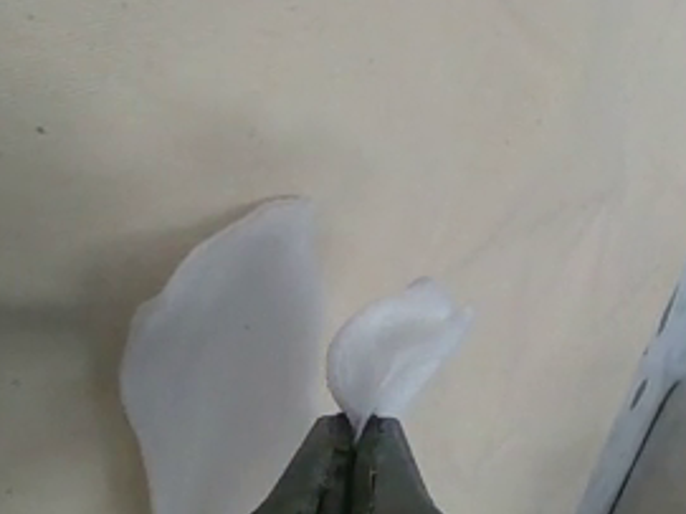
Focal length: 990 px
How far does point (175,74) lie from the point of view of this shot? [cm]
Roughly 14.7 cm.

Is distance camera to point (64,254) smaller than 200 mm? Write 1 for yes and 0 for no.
1

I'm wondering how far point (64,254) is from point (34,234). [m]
I'd say 0.007 m.

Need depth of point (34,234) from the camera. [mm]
138 mm from the camera.

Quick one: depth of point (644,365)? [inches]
That's 18.6 in.

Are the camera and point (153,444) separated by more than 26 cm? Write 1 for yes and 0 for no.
0

